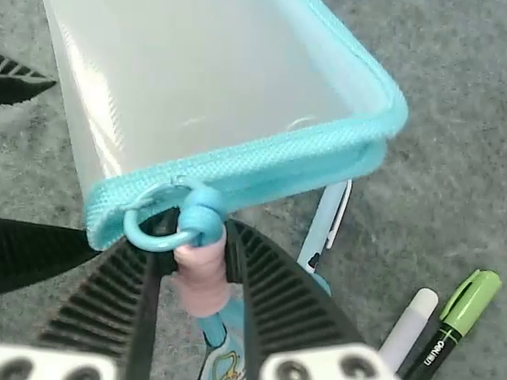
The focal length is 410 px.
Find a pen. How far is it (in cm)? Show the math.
Pixel: (328, 220)
Endpoints: (312, 219), (338, 229)
Size in the image = √((338 − 312)² + (229 − 219)²) = 28 px
True size ≈ 1.5 cm
Distance = focal length × true size ÷ size in the image = 410 × 1.5 ÷ 28 = 22.0 cm
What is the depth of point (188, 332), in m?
0.220
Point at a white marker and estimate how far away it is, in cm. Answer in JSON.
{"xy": [410, 320], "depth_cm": 22.8}
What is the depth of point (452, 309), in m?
0.231
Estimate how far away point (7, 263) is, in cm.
12.9
